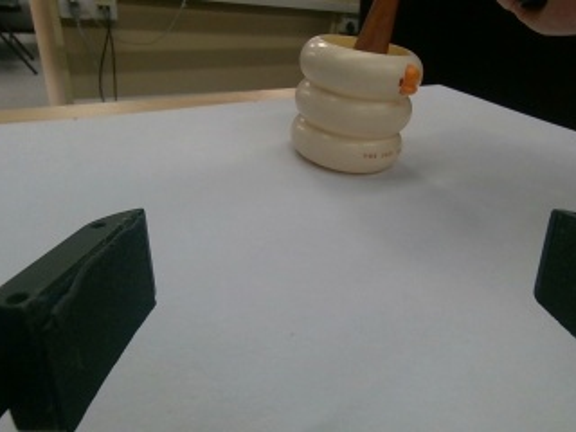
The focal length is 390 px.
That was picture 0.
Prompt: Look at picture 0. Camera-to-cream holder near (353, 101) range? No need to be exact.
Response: roughly 31 centimeters

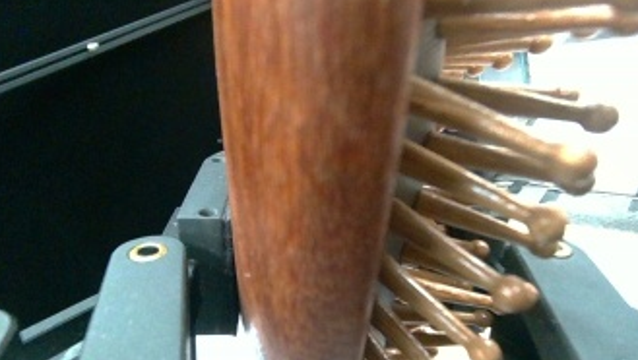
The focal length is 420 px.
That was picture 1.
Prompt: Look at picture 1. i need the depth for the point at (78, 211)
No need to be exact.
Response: roughly 110 centimeters

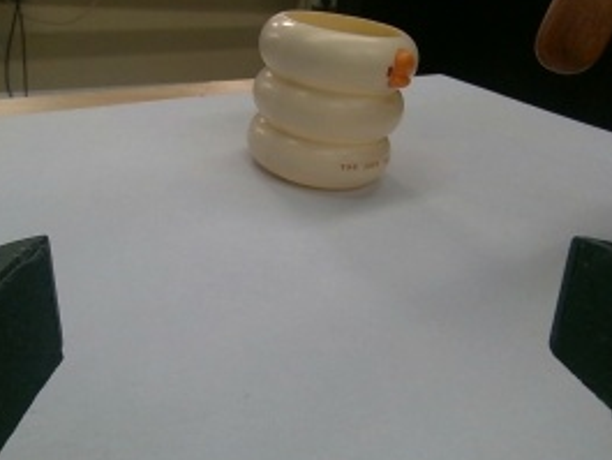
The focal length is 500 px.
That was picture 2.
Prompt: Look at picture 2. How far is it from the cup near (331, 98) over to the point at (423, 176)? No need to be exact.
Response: roughly 12 centimeters

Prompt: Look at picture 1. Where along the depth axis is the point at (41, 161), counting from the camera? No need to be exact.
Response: roughly 102 centimeters

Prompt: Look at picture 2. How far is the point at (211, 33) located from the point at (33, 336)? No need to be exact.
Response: roughly 177 centimeters

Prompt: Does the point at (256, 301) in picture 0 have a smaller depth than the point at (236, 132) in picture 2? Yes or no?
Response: yes

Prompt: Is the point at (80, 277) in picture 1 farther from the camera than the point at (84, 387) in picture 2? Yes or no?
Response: yes

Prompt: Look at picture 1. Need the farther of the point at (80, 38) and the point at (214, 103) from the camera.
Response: the point at (214, 103)

